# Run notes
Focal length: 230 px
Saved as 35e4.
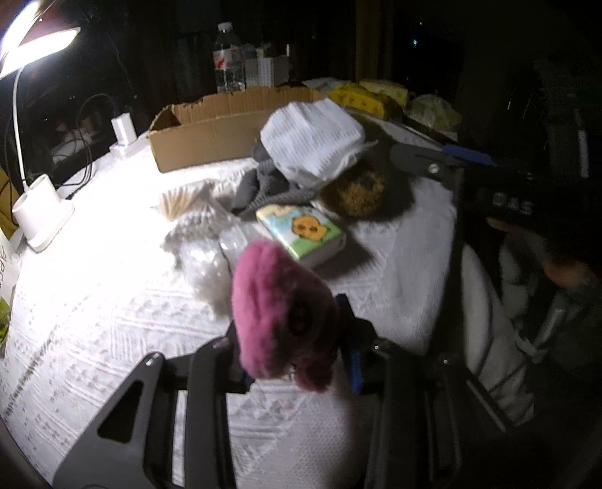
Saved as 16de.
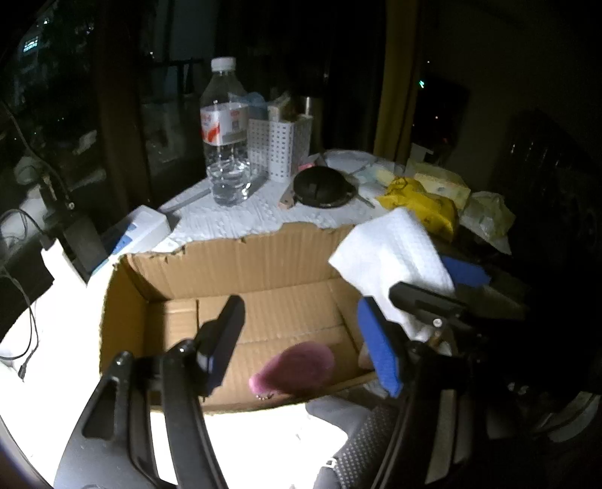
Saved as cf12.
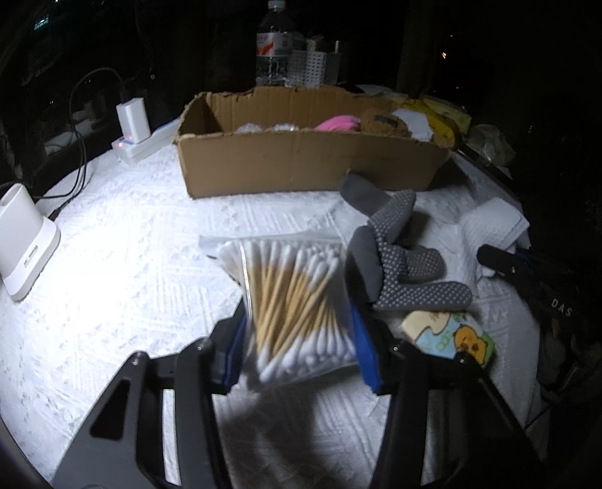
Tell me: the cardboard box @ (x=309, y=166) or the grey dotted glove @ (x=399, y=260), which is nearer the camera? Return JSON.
{"answer": "grey dotted glove"}
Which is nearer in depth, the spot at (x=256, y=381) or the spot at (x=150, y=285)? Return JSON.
{"answer": "spot at (x=256, y=381)"}
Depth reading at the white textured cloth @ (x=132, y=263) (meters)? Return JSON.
{"answer_m": 0.143}
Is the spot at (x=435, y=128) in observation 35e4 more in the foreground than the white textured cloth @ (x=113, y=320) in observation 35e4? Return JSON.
{"answer": false}
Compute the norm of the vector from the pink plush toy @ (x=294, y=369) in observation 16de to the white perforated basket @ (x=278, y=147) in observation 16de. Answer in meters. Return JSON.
{"answer_m": 0.351}
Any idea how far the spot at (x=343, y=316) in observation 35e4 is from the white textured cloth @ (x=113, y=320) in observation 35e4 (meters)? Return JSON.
{"answer_m": 0.183}
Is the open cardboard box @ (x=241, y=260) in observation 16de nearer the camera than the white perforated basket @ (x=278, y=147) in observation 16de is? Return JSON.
{"answer": true}
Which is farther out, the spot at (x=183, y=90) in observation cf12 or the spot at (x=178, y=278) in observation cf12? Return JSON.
{"answer": "spot at (x=183, y=90) in observation cf12"}
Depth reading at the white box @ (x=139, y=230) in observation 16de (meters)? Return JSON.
{"answer_m": 0.251}
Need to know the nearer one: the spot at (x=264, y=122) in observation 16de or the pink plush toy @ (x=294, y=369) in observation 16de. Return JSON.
{"answer": "pink plush toy @ (x=294, y=369) in observation 16de"}
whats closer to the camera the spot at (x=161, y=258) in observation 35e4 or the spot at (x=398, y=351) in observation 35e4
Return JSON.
{"answer": "spot at (x=398, y=351) in observation 35e4"}
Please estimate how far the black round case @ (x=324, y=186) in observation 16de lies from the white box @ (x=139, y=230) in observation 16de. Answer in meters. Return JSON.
{"answer_m": 0.269}
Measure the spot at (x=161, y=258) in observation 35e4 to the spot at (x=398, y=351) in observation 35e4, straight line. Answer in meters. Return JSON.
{"answer_m": 0.199}
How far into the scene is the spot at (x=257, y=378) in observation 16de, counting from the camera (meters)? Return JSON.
{"answer_m": 0.117}
